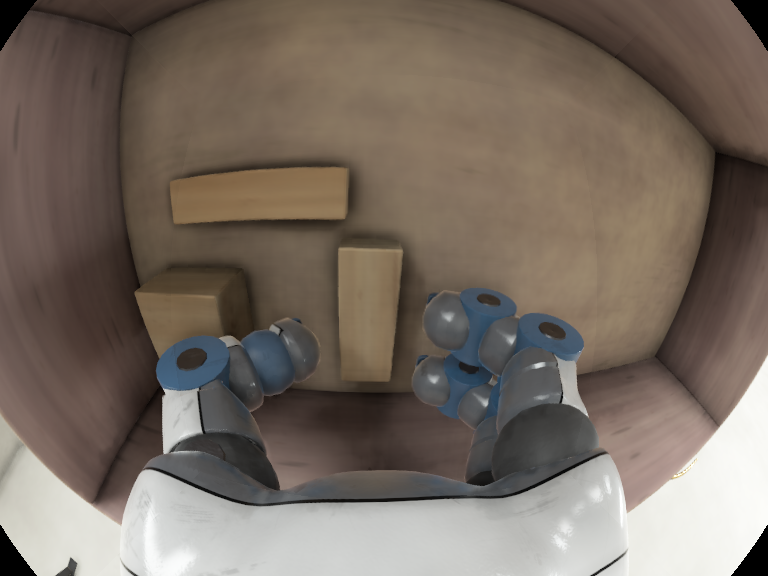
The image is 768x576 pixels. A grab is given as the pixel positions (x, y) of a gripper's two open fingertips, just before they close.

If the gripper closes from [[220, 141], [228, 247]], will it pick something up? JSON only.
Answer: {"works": true}

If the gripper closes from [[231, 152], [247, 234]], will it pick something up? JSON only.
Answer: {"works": true}

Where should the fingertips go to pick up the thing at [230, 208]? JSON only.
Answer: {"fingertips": [[254, 143], [258, 241]]}

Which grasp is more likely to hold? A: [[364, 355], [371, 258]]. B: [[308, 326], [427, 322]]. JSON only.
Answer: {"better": "B", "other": "too_narrow"}

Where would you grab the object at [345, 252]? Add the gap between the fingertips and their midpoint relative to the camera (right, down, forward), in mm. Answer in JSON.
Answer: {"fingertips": [[318, 310], [417, 313]], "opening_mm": 47, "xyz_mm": [-7, 11, 127]}

